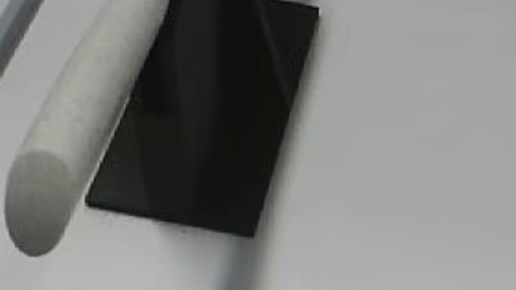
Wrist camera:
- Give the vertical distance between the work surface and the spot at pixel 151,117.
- 7.1 cm
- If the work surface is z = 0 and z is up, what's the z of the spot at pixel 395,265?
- 0.0 cm
